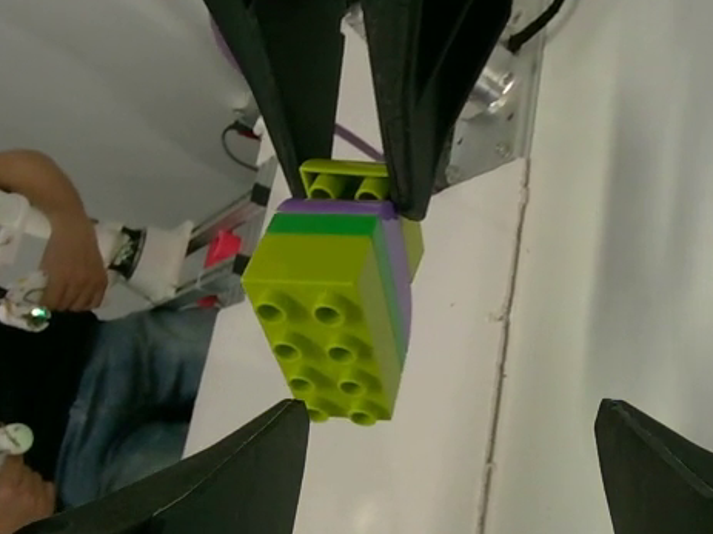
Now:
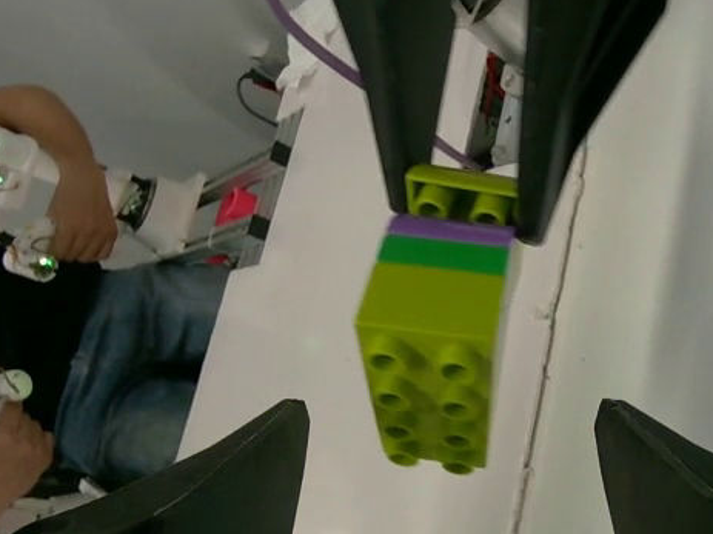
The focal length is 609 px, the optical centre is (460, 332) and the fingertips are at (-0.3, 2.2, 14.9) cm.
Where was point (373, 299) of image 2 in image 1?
[260, 260]
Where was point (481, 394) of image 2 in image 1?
[360, 339]
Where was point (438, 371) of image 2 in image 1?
[314, 316]
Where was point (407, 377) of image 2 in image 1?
[298, 330]
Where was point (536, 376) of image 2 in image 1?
[493, 374]
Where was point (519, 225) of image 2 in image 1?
[395, 200]
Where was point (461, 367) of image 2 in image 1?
[331, 310]
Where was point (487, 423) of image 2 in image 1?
[379, 372]
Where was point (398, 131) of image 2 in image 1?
[287, 130]
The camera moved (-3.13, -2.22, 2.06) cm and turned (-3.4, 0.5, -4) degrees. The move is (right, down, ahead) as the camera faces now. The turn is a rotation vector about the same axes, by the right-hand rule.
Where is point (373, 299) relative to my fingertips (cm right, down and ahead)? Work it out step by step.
In image 1: (260, 260)
Lens distortion: small
Corrected for the turn = (260, 260) rotated by (3.4, -0.5, 4) degrees = (259, 209)
Disparity in x = 259 - 373 = -114 px
Pixels from centre = 259 - 460 = -201 px
Depth = (focal length * move right - pixels from centre * move ahead) / disparity = (609 * (-3.13) - (-201) * 2.06) / (-114) = (-1906.17 - (-414.06)) / (-114) = -1492.11 / (-114) = 13.1 cm
Right of the camera = (x - centre x) * depth / focal length = (373 - 460) * 13.1 / 609 = -1.9 cm
Down from the camera = (y - centre y) * depth / focal length = (299 - 332) * 13.1 / 609 = -0.7 cm
Offset = (right, down, depth) - fingertips = (-1.9, -0.7, 13.1) - (-0.3, 2.2, 14.9) = (-1.6, -2.9, -1.8) cm
Would the fingertips close on that exact spot? no
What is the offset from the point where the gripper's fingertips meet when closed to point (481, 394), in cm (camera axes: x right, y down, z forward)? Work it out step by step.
In image 1: (360, 339)
Lens distortion: small
Corrected for the turn = (360, 339) rotated by (3.4, -0.5, 4) degrees = (355, 296)
Disparity in x = 355 - 481 = -126 px
Pixels from centre = 355 - 460 = -105 px
Depth = (focal length * move right - pixels from centre * move ahead) / disparity = (609 * (-3.13) - (-105) * 2.06) / (-126) = (-1906.17 - (-216.3)) / (-126) = -1689.87 / (-126) = 13.4 cm
Right of the camera = (x - centre x) * depth / focal length = (481 - 460) * 13.4 / 609 = 0.5 cm
Down from the camera = (y - centre y) * depth / focal length = (394 - 332) * 13.4 / 609 = 1.4 cm
Offset = (right, down, depth) - fingertips = (0.5, 1.4, 13.4) - (-0.3, 2.2, 14.9) = (0.8, -0.8, -1.5) cm
Would the fingertips close on that exact spot? maybe
